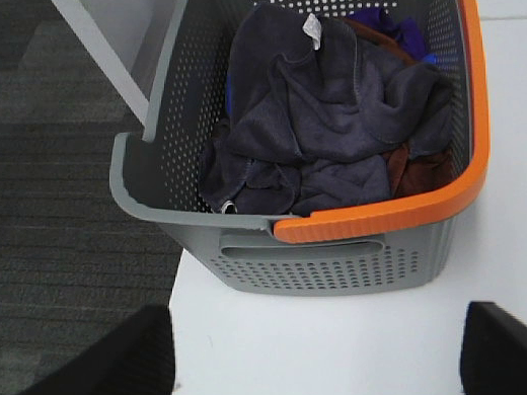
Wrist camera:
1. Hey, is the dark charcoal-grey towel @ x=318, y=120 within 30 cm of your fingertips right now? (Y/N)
N
